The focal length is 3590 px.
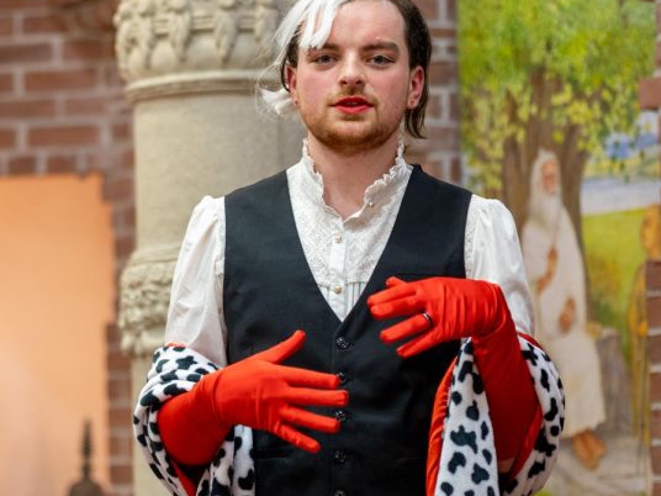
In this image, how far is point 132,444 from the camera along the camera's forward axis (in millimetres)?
11009

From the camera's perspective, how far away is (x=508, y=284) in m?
4.43

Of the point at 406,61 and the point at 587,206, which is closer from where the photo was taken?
the point at 406,61

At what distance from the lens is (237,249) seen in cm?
453

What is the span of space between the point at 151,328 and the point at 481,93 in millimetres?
2551

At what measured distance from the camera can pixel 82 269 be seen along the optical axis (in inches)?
537

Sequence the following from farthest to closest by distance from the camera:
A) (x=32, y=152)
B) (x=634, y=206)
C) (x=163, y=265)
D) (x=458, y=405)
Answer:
1. (x=32, y=152)
2. (x=634, y=206)
3. (x=163, y=265)
4. (x=458, y=405)

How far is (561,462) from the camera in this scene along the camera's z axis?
9.44 metres

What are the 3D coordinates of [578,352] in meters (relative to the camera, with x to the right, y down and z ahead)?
(0.65, 0.27, 9.39)

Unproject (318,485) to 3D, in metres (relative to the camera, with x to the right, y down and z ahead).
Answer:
(-0.01, 0.29, 4.34)

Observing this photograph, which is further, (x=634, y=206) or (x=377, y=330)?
(x=634, y=206)

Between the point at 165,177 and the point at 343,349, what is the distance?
135 inches

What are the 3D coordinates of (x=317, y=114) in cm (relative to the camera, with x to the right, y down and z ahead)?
(-2, -17, 446)

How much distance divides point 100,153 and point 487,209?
7.46m

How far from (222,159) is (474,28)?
2.59 m

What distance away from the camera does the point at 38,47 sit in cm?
1202

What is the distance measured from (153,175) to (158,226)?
0.12m

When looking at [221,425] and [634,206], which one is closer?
[221,425]

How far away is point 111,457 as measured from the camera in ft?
38.2

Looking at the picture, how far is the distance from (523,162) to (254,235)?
17.4 ft

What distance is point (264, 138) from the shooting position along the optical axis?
7.71 metres

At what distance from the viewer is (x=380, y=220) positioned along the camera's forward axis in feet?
14.8

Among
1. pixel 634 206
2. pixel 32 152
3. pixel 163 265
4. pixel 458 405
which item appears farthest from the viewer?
pixel 32 152
